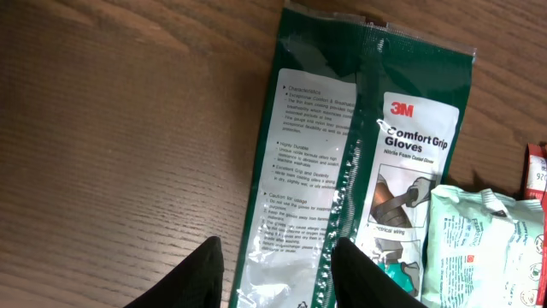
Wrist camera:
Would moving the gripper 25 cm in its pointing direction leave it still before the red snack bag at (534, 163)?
Nope.
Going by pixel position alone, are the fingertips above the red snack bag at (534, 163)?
Nope.
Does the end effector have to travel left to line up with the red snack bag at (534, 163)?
Nope.
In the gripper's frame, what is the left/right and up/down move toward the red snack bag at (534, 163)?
19.1 cm right, 2.3 cm down.
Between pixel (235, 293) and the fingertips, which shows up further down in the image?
Pixel (235, 293).
